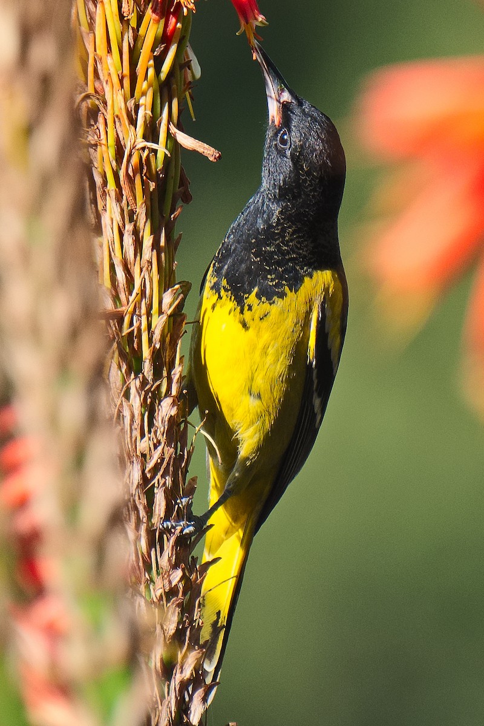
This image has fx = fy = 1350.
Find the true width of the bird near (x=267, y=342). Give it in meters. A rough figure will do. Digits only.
0.05
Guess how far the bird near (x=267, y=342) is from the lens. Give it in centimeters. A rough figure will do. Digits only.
43
